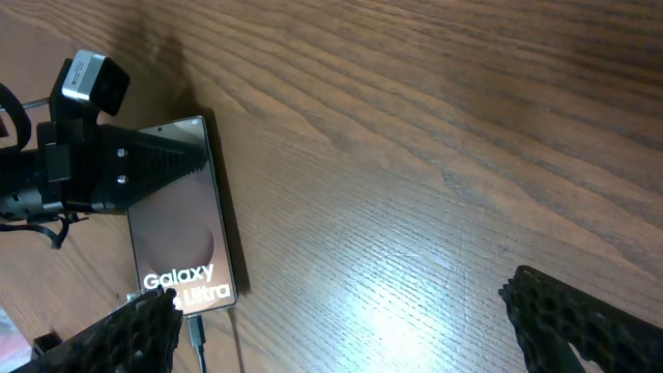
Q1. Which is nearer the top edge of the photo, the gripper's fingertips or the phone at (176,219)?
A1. the phone at (176,219)

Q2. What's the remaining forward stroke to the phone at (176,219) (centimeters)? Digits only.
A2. 18

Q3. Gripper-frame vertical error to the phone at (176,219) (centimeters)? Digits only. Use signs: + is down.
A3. 7

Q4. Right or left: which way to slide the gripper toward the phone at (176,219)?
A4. left

